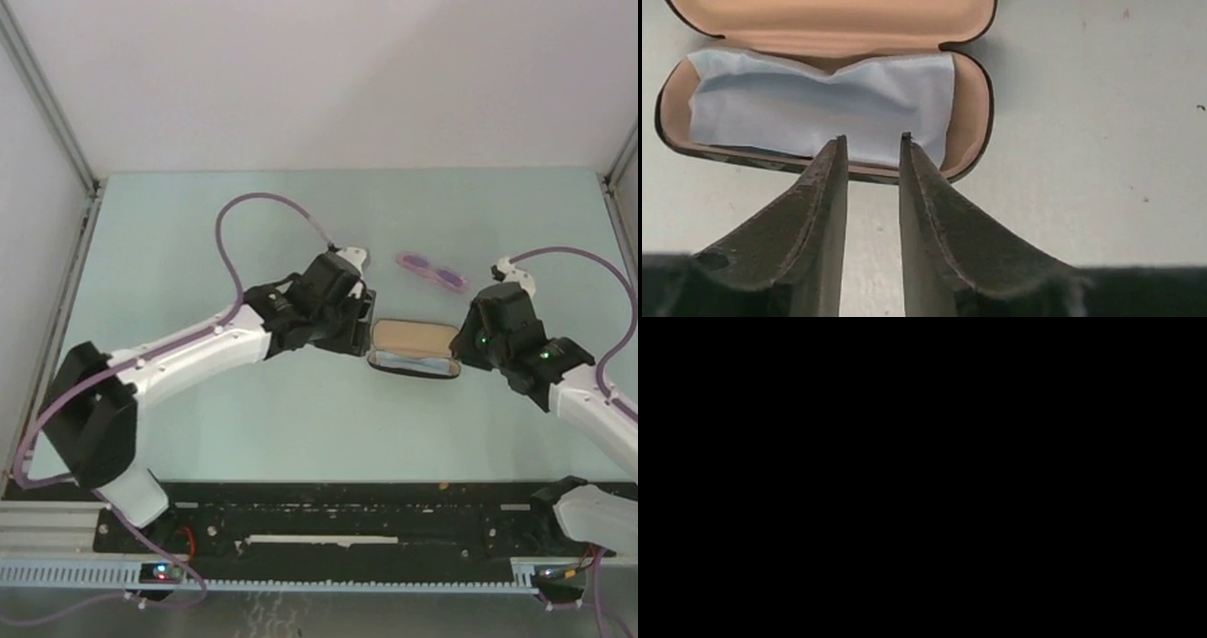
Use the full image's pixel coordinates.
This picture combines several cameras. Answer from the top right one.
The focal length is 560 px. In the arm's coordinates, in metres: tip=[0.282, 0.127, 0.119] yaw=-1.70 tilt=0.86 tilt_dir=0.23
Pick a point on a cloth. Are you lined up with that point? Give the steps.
Cloth: at (816, 98)
Where the gripper would land if lowered vertically: (951, 113)
Error right in the picture ≈ -0.061 m
Error up in the picture ≈ 0.003 m
Picture right, in the arm's axes = (cos(yaw), sin(yaw)) = (cos(-1.70), sin(-1.70)) = (-0.129, -0.992)
Picture up, in the arm's axes = (-sin(yaw), cos(yaw)) = (0.992, -0.129)
Move = error right × picture right + error up × picture up = -0.061 × (-0.129, -0.992) + 0.003 × (0.992, -0.129) = (0.011, 0.060) m
Goal = tip + move = (0.282, 0.127) + (0.011, 0.060) = (0.293, 0.187) m
Length of the move = √(0.011² + 0.060²) = 0.061 m
Lined up (within 0.02 m)? 0.061 ≥ 0.02, so no
